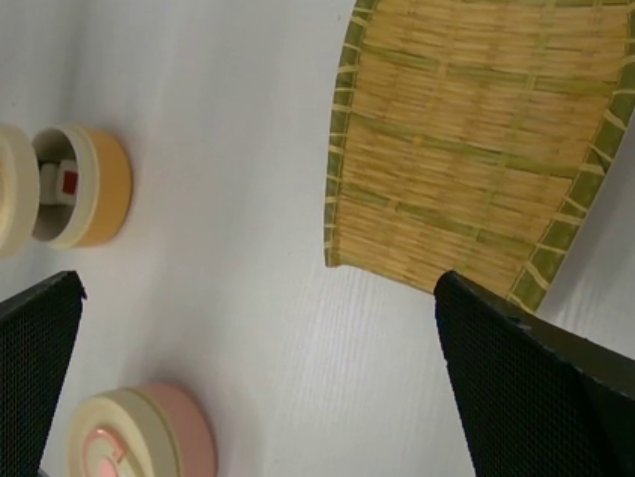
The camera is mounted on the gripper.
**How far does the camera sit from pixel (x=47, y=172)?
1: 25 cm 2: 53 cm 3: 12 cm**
2

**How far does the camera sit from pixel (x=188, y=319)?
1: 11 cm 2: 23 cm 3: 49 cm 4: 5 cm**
3

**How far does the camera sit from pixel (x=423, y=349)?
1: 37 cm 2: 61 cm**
1

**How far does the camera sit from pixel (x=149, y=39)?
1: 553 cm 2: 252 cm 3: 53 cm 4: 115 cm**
3

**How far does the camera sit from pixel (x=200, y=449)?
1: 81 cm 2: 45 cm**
2

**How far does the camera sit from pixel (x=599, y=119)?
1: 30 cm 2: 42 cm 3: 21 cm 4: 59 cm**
1

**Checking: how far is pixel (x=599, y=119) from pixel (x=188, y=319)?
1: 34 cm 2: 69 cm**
1

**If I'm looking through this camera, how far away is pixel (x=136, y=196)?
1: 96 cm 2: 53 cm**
2

